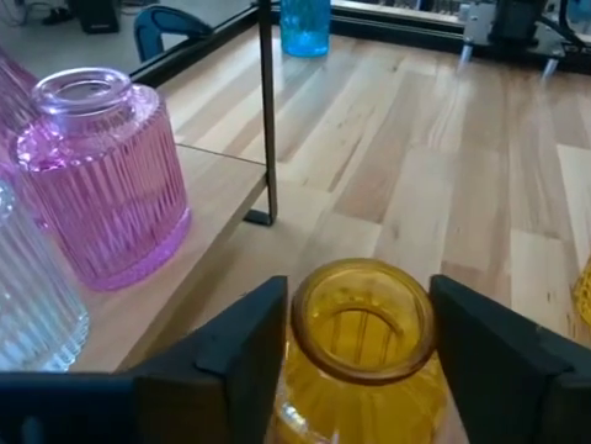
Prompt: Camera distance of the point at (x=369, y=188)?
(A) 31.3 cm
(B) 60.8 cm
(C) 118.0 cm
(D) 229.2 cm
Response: A

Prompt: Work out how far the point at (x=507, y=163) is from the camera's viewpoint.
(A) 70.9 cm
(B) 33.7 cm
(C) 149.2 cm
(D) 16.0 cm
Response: B

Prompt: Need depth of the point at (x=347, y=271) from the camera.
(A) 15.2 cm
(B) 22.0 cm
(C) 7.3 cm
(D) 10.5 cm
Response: D

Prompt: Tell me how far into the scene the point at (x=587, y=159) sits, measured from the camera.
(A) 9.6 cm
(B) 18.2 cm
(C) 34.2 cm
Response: C

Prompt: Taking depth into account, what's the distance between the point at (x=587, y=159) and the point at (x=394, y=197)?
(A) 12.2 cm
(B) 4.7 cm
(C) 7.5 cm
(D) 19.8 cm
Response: D

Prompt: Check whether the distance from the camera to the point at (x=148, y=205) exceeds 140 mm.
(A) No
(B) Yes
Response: B

